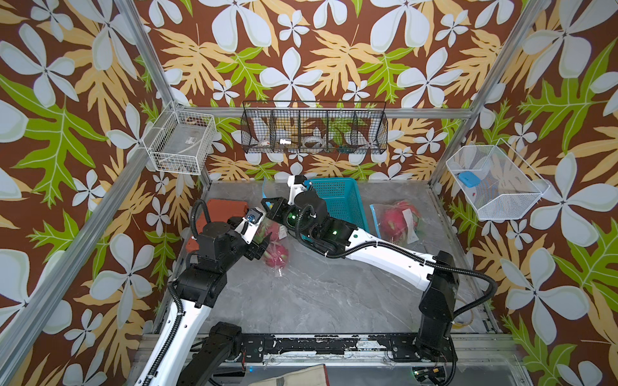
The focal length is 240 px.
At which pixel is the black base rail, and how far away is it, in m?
(262, 348), 0.757 m
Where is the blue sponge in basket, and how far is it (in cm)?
(469, 178), 87.1 cm
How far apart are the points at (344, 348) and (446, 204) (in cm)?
82.5
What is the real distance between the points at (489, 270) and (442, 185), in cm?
46.7
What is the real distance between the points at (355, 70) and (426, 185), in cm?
71.4
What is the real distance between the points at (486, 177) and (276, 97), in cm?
85.3
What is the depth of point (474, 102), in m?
0.913
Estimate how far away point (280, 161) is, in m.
1.170
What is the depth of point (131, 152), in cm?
72.6
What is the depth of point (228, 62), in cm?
81.6
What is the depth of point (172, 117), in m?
0.896
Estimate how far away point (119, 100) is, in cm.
68.2
